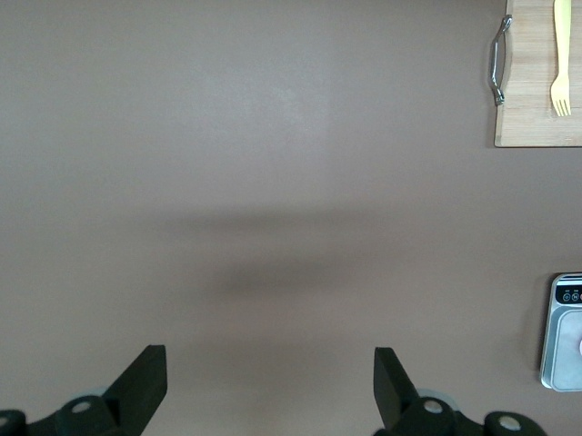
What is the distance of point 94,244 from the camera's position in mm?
514

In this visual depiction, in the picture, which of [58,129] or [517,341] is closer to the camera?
[58,129]

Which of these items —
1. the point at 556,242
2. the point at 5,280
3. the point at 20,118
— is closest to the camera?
the point at 20,118

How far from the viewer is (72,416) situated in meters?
0.100

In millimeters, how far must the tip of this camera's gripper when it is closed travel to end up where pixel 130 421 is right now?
64

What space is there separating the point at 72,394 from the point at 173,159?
0.413 m

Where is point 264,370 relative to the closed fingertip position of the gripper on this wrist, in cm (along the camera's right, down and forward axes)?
(-3.8, 17.9, 40.6)

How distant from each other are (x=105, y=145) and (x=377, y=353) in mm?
483

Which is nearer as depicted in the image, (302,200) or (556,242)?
(302,200)

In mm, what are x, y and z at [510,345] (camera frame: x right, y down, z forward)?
(367, 210, 592)

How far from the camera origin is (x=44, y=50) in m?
0.461

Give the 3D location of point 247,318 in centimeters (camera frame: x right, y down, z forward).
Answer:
(-7.2, 15.1, 55.2)

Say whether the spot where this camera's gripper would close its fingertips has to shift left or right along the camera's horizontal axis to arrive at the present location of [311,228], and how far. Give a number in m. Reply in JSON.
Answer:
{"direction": "right", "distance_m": 0.037}

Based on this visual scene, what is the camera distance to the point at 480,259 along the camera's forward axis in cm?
55.8

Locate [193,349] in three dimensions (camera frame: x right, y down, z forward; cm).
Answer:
(-15.9, 20.2, 55.6)

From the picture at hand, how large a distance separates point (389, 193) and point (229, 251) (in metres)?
0.255

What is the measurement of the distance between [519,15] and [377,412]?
64.9cm

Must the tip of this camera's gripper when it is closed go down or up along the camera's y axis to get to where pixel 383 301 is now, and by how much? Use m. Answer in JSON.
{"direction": "down", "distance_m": 0.064}

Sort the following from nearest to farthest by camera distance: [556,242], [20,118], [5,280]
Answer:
[20,118] → [5,280] → [556,242]

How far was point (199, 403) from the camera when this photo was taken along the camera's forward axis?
57.5 centimetres

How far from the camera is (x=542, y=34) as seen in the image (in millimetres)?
494

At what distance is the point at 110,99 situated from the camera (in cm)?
47.7

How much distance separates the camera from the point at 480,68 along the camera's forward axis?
1.647 feet

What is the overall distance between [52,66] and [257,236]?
1.174ft

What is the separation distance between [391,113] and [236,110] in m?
0.220

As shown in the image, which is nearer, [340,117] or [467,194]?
[340,117]

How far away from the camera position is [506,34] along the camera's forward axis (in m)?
0.493
